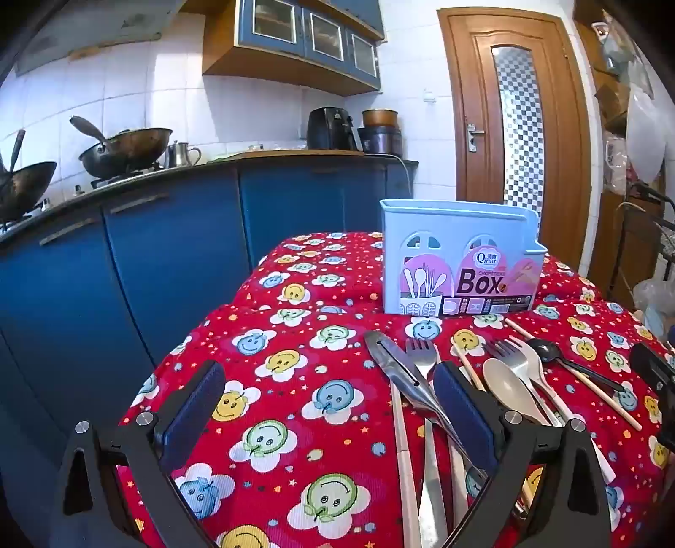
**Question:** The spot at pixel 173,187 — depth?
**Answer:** The camera is 50.5cm from the spot at pixel 173,187.

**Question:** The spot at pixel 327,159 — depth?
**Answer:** The camera is 88.6cm from the spot at pixel 327,159.

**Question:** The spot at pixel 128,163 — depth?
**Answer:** The camera is 52.5cm from the spot at pixel 128,163.

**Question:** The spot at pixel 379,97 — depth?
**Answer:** The camera is 139.8cm from the spot at pixel 379,97.

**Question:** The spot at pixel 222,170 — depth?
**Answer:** The camera is 59.8cm from the spot at pixel 222,170.

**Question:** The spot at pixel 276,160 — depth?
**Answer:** The camera is 72.2cm from the spot at pixel 276,160.

